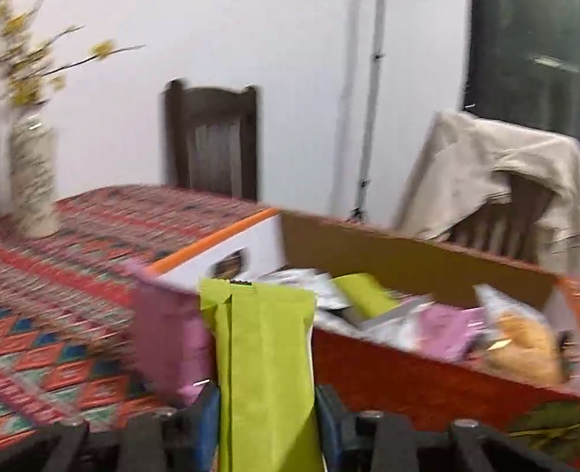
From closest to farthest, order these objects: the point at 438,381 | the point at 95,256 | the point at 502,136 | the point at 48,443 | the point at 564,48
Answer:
the point at 48,443, the point at 438,381, the point at 95,256, the point at 502,136, the point at 564,48

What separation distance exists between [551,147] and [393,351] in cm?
109.1

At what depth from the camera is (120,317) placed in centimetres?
36.9

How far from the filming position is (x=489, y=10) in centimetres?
166.9

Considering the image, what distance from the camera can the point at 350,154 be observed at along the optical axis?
1897mm

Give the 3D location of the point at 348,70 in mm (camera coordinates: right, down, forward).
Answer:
(258, -729, 1789)

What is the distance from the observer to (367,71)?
1.785 meters

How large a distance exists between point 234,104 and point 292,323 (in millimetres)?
1114

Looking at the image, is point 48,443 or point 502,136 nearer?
point 48,443

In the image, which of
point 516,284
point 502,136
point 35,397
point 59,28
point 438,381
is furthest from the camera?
point 502,136

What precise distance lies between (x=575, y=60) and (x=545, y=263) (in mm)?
1268

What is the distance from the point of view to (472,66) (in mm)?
1762

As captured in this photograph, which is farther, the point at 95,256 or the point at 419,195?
the point at 419,195

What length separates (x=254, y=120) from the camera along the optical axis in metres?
1.261

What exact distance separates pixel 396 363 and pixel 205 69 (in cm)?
100.9

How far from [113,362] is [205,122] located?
0.847 metres

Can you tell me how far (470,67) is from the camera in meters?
1.763

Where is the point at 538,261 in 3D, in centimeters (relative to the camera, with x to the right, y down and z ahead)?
(70.4, 5.2, 108.0)

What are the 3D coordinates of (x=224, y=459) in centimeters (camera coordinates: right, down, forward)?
(-1.8, 6.1, 10.6)

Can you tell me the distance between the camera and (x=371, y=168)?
190.5 centimetres

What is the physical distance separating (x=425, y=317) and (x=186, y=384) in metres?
0.173

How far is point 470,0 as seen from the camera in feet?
5.424

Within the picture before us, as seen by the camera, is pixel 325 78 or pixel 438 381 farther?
pixel 325 78
